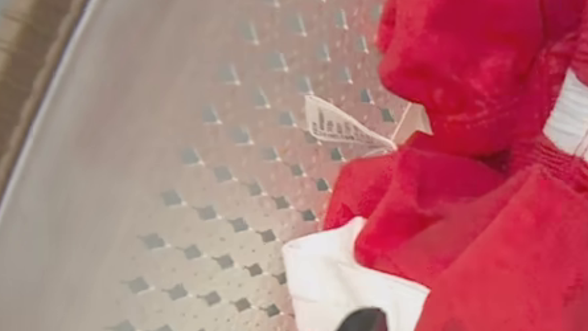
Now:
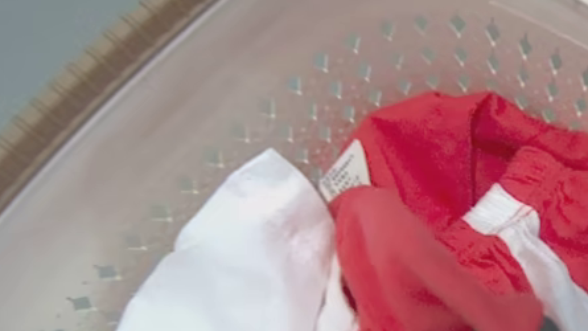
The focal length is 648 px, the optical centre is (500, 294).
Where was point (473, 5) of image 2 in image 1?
out of view
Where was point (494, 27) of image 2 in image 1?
out of view
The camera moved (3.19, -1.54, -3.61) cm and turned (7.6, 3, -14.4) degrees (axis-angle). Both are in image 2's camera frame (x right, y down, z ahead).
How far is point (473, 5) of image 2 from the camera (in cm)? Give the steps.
Same point in image 1: out of view, so can't triangulate
Estimated depth ≈ 21.6 cm
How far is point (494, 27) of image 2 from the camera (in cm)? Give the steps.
Same point in image 1: out of view, so can't triangulate
Estimated depth ≈ 22.3 cm
